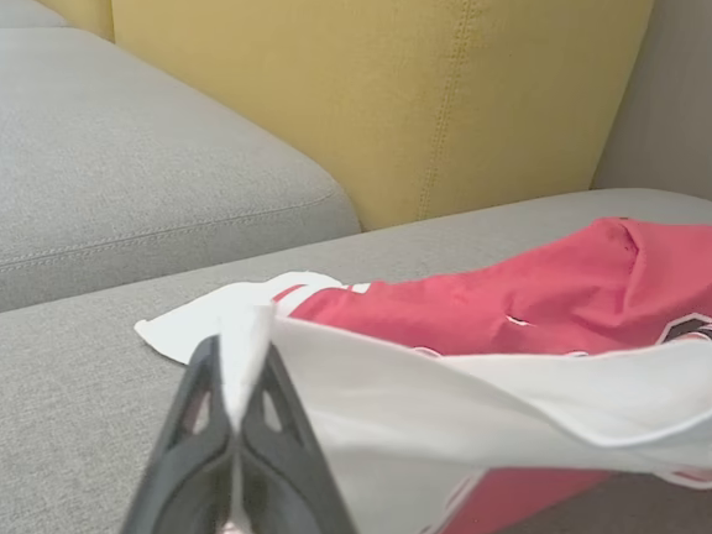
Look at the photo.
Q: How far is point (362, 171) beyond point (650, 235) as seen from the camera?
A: About 33.1 cm
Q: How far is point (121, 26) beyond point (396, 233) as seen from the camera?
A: About 83.9 cm
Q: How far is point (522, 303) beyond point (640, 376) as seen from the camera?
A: About 22.7 cm
